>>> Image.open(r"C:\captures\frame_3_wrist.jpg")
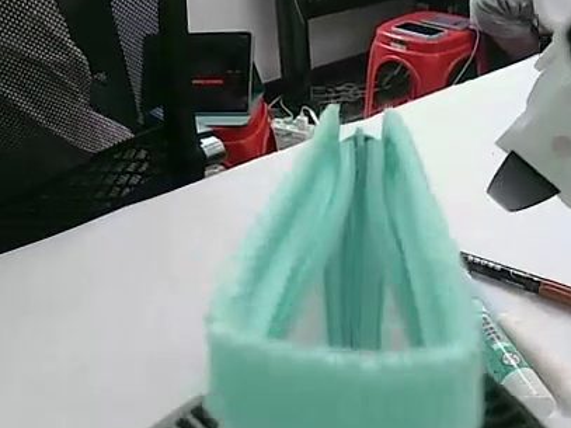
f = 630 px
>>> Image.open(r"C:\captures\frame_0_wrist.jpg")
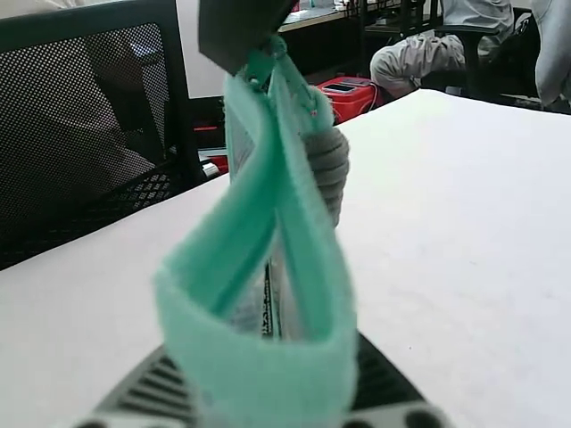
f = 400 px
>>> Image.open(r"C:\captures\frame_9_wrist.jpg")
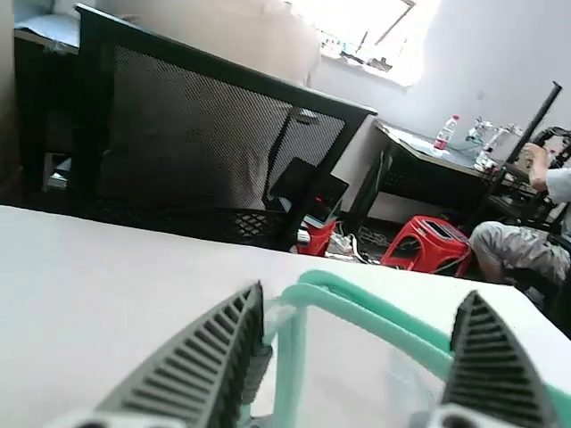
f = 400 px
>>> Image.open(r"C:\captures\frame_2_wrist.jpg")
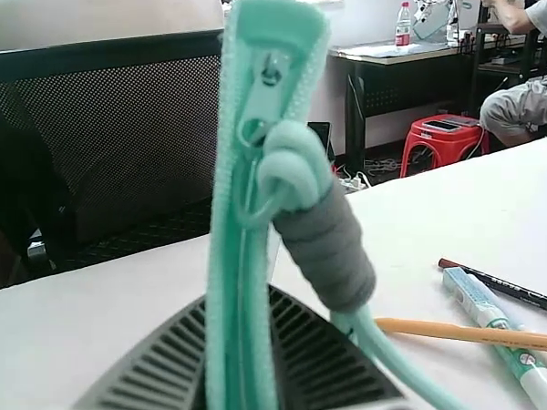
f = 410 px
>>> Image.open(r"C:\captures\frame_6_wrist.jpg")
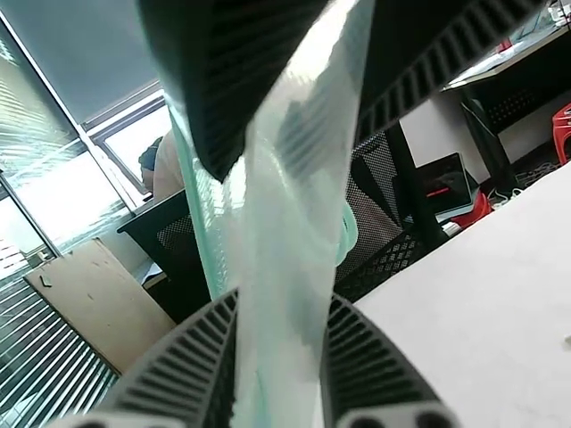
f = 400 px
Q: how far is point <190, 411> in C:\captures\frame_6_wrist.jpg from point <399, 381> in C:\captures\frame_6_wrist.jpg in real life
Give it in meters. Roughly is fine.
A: 0.05
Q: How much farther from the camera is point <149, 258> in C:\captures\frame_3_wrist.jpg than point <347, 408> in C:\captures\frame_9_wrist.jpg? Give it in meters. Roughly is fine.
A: 0.07
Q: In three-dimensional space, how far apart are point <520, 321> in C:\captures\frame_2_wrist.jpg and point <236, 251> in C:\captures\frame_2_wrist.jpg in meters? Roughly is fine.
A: 0.30
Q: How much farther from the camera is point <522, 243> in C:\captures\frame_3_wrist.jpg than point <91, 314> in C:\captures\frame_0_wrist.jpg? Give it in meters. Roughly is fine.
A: 0.14
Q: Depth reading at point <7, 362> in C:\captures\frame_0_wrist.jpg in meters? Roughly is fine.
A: 0.31
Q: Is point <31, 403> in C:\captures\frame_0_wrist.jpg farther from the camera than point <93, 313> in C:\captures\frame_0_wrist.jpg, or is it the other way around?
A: point <93, 313> in C:\captures\frame_0_wrist.jpg
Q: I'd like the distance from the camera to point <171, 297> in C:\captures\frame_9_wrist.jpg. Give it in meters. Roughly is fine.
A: 0.43
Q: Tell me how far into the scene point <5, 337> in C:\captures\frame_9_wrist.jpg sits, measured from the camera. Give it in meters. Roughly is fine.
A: 0.34
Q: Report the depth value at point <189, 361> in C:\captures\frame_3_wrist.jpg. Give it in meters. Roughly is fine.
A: 0.35
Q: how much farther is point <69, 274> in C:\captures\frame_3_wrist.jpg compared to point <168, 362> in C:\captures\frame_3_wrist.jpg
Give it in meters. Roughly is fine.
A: 0.09
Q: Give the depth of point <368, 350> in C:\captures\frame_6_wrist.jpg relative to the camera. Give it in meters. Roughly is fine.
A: 0.10
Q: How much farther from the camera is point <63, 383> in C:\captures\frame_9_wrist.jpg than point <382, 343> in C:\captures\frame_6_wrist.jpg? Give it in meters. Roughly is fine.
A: 0.21
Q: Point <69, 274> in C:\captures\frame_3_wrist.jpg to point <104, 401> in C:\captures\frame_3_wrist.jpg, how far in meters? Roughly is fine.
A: 0.13
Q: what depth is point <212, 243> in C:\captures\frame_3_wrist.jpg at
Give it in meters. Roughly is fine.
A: 0.44
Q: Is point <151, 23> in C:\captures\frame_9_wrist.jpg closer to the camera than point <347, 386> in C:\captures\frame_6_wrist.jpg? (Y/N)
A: N.
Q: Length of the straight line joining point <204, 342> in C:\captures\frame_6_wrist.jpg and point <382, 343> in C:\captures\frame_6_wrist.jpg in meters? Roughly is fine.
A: 0.05
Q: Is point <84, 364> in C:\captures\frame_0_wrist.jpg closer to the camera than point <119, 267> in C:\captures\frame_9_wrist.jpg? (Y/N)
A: Y.
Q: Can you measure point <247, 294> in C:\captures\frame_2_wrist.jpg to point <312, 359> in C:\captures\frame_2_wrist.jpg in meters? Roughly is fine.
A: 0.02
